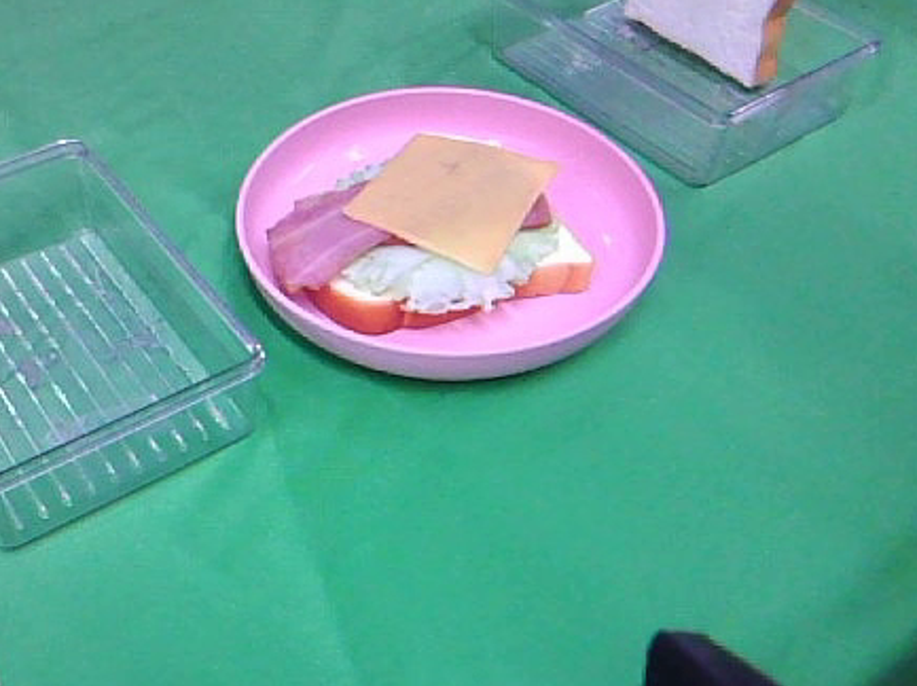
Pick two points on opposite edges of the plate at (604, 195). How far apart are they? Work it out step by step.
Real size ≈ 20.7 cm
Edge pixels: (238, 232), (663, 232)
Size in pixels = 663 - 238 = 425 px
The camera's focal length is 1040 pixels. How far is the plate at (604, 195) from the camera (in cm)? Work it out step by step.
Distance from the camera = focal length * real size / size in pixels = 1040 * 20.7 / 425 = 50.7 cm
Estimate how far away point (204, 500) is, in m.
0.444
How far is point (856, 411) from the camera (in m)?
0.472
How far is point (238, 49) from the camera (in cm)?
68.2
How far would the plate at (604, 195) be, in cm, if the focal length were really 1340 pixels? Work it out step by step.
Distance from the camera = focal length * real size / size in pixels = 1340 * 20.7 / 425 = 65.3 cm
